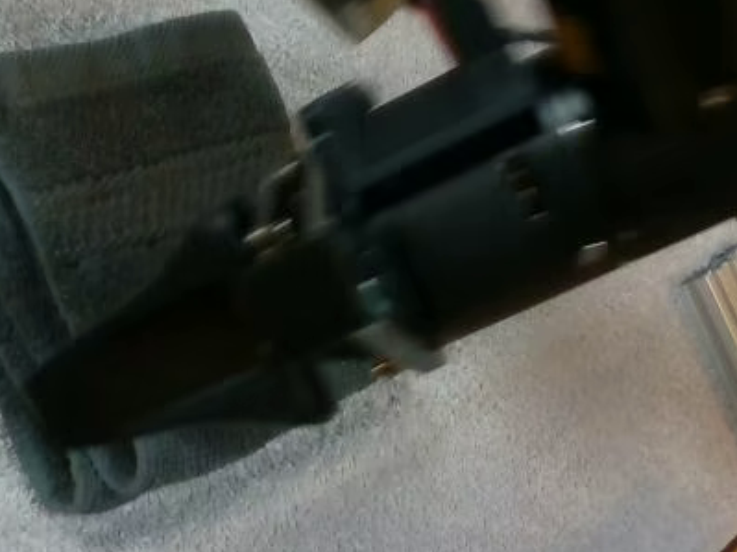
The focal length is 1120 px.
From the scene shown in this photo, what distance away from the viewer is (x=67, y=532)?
34.0 cm

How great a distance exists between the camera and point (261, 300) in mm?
238

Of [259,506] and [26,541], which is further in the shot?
[259,506]

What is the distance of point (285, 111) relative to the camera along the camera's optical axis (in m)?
0.427

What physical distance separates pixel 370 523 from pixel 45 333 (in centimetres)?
14.6

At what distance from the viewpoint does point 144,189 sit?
0.375 meters

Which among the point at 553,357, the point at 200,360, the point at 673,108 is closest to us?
the point at 673,108

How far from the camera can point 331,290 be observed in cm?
23.4

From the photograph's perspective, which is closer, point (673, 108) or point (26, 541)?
point (673, 108)

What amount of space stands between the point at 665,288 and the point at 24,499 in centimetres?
35.9

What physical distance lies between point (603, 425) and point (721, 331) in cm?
9.9

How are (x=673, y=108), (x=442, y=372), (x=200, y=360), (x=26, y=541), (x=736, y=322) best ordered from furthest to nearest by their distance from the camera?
1. (x=736, y=322)
2. (x=442, y=372)
3. (x=26, y=541)
4. (x=200, y=360)
5. (x=673, y=108)

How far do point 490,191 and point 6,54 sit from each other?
20.7 centimetres

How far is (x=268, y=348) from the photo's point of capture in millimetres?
240

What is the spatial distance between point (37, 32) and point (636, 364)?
315mm

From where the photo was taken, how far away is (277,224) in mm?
241

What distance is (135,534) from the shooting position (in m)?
0.354

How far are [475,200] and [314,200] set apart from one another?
0.034 metres

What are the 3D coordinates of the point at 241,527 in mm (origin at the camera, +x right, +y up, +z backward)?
(-44, -86, -380)

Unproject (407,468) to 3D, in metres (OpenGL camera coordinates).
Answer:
(0.015, -0.075, -0.436)

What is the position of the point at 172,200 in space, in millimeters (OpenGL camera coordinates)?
(-66, 26, -380)

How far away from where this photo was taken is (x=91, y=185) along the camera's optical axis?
1.192 feet

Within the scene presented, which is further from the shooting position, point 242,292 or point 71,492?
point 71,492
